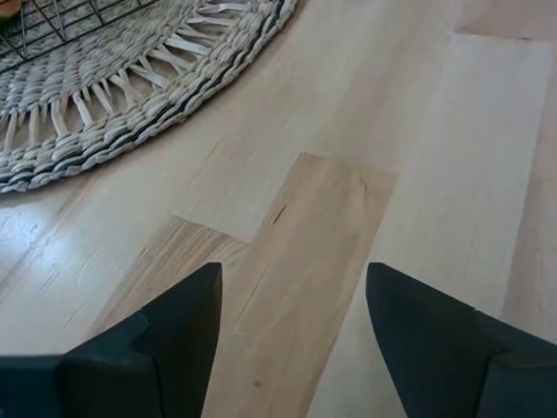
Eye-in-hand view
The spot at (404, 334): more than 4 cm from the lens or not?

yes

The spot at (294, 220) further away than the spot at (388, 84)?

no

Can you estimate how far the spot at (294, 220) is from the spot at (174, 199)? Answer in cm. Answer in a sentence.

It comes to 5.3 cm.

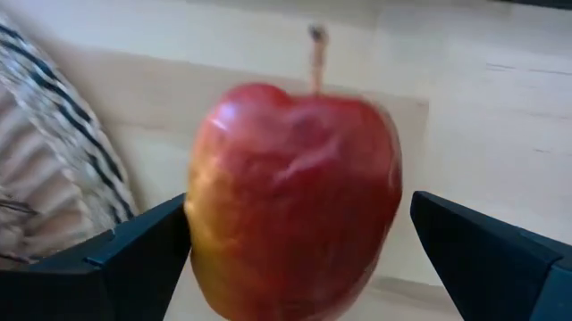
The spot at (42, 59): more than 30 cm from the lens or not?

no

The spot at (345, 274) further away than the spot at (356, 50)?

no

Can you estimate how far the spot at (174, 125) is from the spot at (42, 59)? Answer in cm. Answer in a sentence.

It comes to 7.7 cm.

